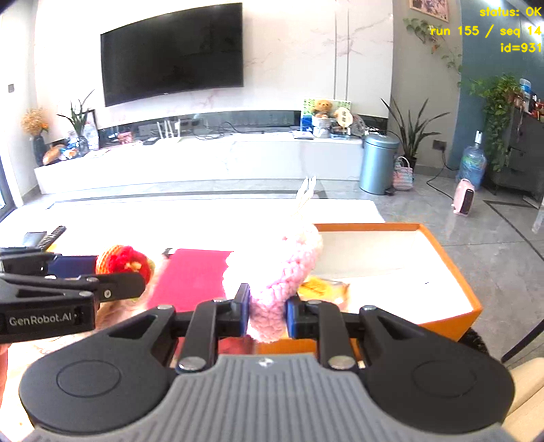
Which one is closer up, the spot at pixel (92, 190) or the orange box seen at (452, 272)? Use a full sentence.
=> Of the orange box seen at (452, 272) and the spot at pixel (92, 190), the one nearer the lens is the orange box seen at (452, 272).
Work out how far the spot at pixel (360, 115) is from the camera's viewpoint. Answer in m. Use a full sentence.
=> Seen from the camera, the spot at pixel (360, 115) lies at a depth of 1.85 m.
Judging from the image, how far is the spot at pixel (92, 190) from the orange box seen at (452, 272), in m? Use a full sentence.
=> Going straight from the spot at pixel (92, 190) to the orange box seen at (452, 272) covers 2.48 m.
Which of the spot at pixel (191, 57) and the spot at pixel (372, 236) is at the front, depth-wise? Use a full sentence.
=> Between the spot at pixel (191, 57) and the spot at pixel (372, 236), the lens is nearest to the spot at pixel (372, 236).
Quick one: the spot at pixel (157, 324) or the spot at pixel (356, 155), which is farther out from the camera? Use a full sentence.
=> Given the spot at pixel (356, 155) and the spot at pixel (157, 324), the farther one from the lens is the spot at pixel (356, 155).
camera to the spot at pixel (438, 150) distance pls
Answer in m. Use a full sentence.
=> From the viewpoint of this photo, the spot at pixel (438, 150) is 1.97 m away.
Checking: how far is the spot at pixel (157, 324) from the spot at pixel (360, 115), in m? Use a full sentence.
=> Taking depth into account, the spot at pixel (157, 324) and the spot at pixel (360, 115) are 2.17 m apart.
